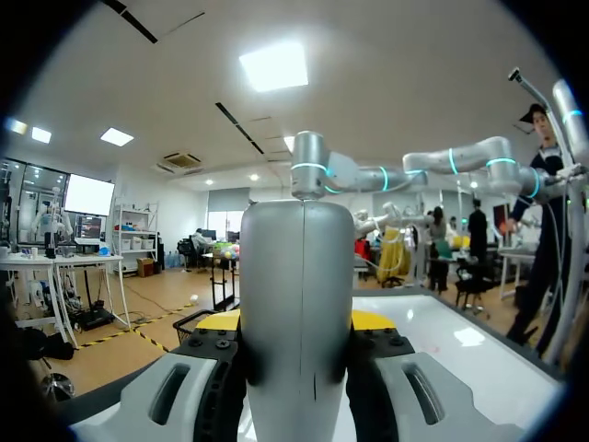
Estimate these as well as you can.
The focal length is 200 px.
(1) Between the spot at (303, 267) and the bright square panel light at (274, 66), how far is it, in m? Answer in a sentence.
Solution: The estimated distance from the spot at (303, 267) to the bright square panel light at (274, 66) is 2.049 meters.
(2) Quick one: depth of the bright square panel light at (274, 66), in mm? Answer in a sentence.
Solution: The estimated depth of the bright square panel light at (274, 66) from the camera is 1380 millimeters.
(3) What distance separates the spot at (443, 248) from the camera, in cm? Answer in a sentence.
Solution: From where the picture was taken, the spot at (443, 248) is about 197.8 centimeters away.
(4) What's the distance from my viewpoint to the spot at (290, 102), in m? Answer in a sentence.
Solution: Seen from the camera, the spot at (290, 102) lies at a depth of 2.092 meters.
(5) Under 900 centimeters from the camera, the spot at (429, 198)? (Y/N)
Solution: Y
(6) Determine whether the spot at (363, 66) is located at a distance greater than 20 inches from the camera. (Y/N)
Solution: Y
